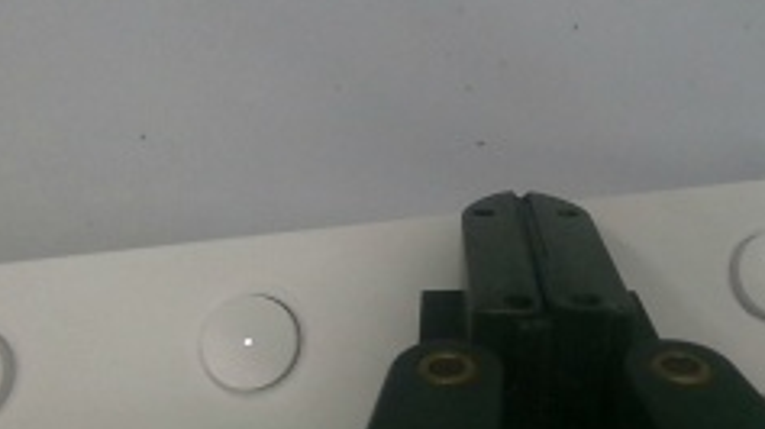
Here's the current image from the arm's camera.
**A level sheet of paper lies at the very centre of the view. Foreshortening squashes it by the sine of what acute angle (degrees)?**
76

